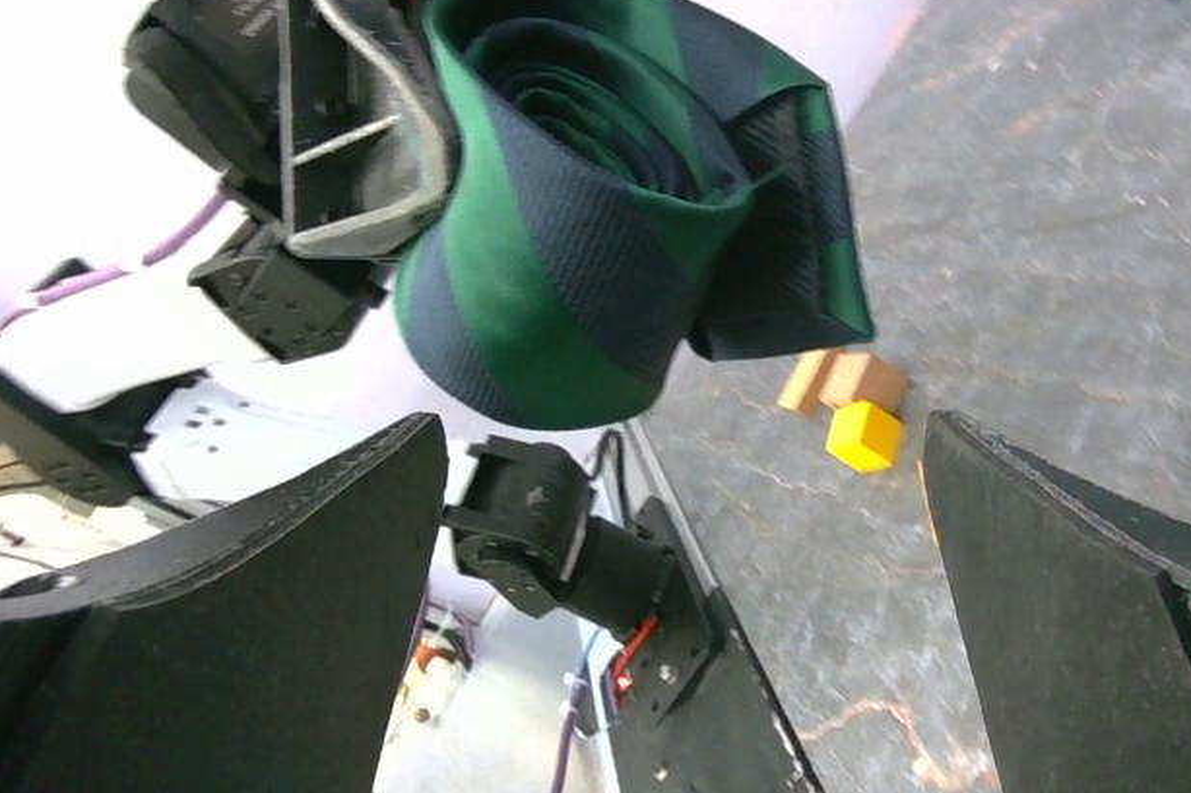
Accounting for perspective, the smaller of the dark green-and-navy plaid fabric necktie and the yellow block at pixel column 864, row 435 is the yellow block.
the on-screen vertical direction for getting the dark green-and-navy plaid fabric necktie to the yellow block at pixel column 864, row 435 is down
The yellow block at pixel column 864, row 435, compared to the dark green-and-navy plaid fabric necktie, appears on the right side in the image.
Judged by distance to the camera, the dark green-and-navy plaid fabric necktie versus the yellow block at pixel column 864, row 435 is closer.
